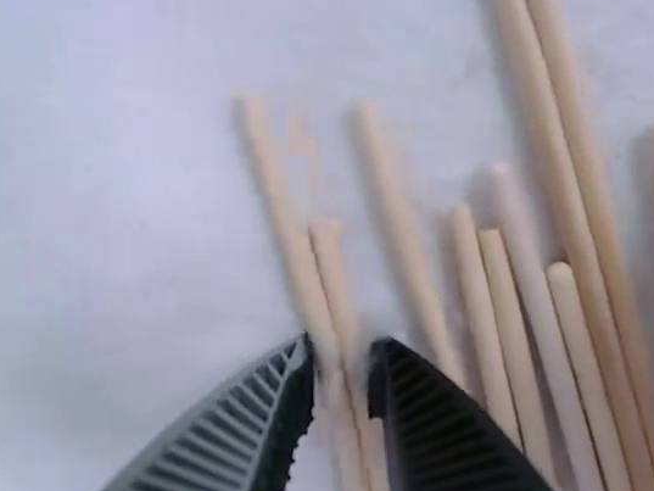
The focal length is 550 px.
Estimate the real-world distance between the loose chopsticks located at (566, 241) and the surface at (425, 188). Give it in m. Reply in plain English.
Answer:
The estimated distance from the surface at (425, 188) to the loose chopsticks located at (566, 241) is 0.031 m.
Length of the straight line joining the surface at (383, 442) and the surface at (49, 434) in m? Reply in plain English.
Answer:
The surface at (383, 442) and the surface at (49, 434) are 0.079 m apart.
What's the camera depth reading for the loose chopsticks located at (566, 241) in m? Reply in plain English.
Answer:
From the viewpoint of this photo, the loose chopsticks located at (566, 241) is 0.112 m away.
